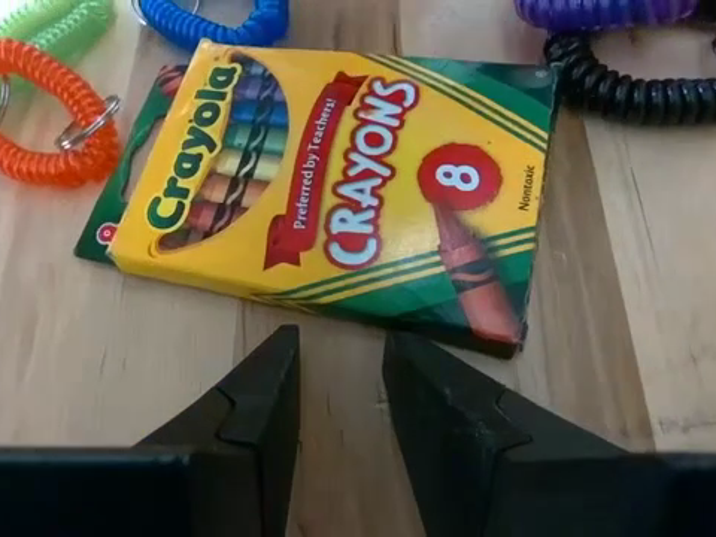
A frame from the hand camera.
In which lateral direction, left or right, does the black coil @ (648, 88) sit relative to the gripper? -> right
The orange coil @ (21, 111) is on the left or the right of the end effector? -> left
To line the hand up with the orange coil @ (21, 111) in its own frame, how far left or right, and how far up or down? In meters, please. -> 0.105 m left, 0.051 m up
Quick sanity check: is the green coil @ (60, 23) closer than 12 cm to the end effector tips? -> nope
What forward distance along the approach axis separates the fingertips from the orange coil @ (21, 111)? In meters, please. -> 0.074 m
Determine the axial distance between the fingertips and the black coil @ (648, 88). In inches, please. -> 1.1 in
